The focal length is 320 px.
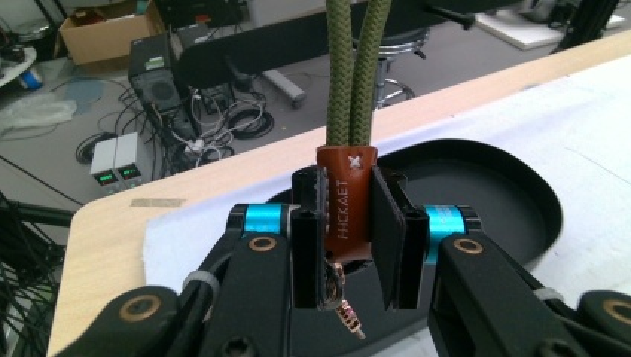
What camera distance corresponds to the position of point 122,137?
54.70 inches

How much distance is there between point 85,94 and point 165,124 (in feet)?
3.560

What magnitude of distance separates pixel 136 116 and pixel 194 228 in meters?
1.817

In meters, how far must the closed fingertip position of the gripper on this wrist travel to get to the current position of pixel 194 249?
0.245

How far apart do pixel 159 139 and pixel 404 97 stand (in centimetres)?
116.1

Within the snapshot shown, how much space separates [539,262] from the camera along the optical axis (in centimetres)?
26.9

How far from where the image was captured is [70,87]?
219.4 cm

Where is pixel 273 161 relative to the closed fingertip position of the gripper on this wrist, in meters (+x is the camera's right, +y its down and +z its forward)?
(-0.065, -0.030, 0.306)

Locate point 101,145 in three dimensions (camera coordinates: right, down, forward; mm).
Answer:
(-909, -143, 1365)

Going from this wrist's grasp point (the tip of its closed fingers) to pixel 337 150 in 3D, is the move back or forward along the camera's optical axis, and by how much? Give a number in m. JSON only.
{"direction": "back", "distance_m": 0.025}

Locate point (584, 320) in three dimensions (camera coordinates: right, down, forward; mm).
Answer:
(46, 24, 55)

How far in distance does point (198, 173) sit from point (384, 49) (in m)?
0.892

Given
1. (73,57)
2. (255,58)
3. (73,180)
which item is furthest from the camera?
(73,57)

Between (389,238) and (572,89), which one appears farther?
(572,89)

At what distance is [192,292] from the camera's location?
0.060 meters

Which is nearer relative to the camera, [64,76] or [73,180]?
[73,180]

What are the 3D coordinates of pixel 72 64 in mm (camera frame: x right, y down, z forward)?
(-1847, -866, 2429)

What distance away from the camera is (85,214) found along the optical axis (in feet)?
1.245

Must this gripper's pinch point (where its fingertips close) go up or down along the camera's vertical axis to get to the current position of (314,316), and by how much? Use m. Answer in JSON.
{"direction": "down", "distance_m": 0.102}

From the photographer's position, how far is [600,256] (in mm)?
273

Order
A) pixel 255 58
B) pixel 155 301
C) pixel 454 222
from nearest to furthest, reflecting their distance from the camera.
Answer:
1. pixel 155 301
2. pixel 454 222
3. pixel 255 58

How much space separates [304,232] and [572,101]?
508 mm

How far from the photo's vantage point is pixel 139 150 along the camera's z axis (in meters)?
1.351

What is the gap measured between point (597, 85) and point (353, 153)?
21.46 inches

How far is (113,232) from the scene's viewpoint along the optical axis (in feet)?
1.169

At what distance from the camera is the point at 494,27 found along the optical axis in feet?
6.802

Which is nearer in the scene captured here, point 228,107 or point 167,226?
point 167,226
